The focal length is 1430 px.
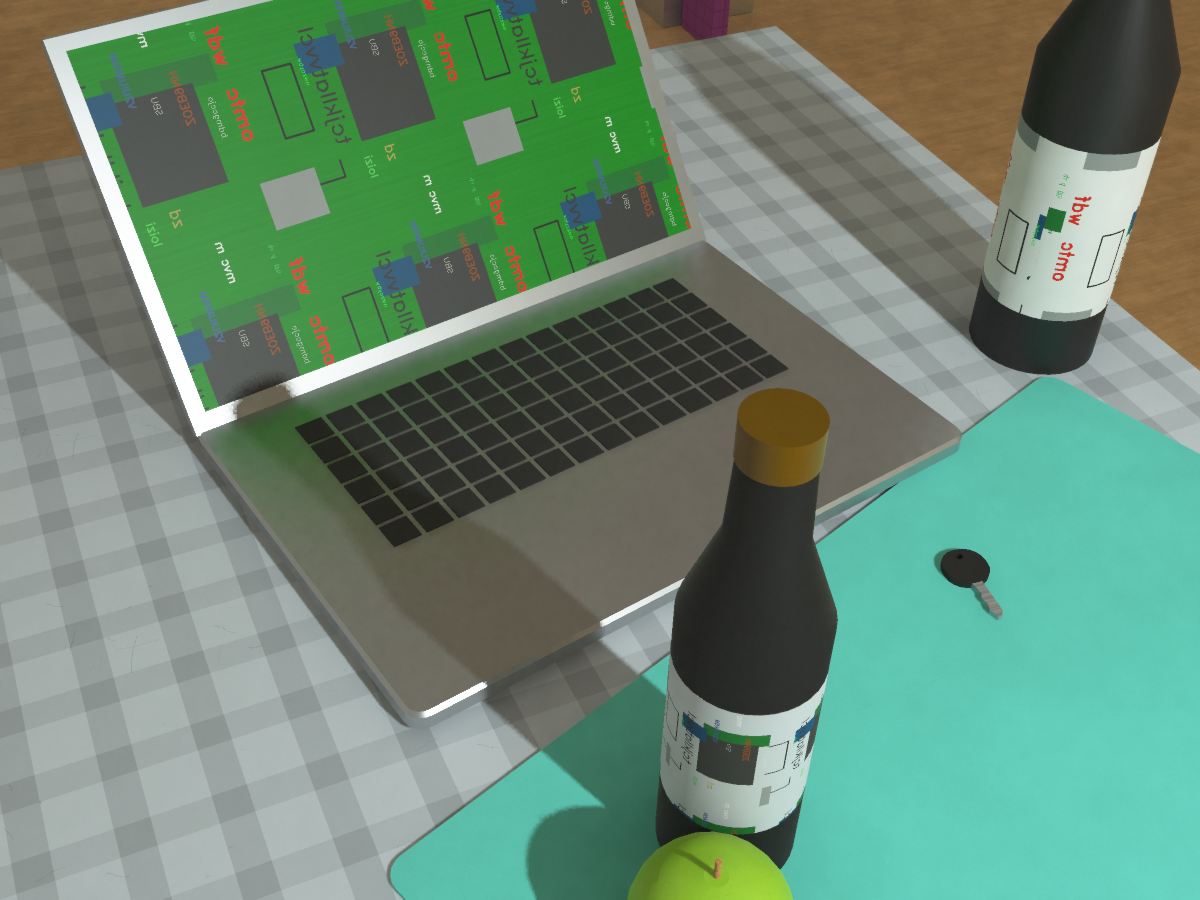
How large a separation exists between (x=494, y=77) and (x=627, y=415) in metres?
0.228

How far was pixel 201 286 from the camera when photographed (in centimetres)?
78.1

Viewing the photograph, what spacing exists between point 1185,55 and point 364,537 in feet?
9.780

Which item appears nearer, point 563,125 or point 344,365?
point 344,365

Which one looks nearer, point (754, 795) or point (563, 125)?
point (754, 795)

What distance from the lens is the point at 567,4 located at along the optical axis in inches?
34.86

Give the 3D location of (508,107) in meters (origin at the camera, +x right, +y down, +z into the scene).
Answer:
(-0.056, -0.208, 0.868)

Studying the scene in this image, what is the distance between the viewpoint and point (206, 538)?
0.743 meters

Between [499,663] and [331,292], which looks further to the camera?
[331,292]

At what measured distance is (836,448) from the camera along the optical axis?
0.788 m

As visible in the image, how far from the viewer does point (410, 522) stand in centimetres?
73.4

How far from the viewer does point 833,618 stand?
517 millimetres

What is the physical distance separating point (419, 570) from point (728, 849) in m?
0.237

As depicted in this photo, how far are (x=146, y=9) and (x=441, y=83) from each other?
2665 mm

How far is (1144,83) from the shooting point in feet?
2.433

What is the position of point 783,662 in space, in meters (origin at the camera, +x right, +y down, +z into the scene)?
(0.064, 0.075, 0.502)

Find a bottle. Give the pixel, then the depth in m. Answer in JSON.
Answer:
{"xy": [752, 641], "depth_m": 0.499}

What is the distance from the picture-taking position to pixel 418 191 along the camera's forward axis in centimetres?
84.1
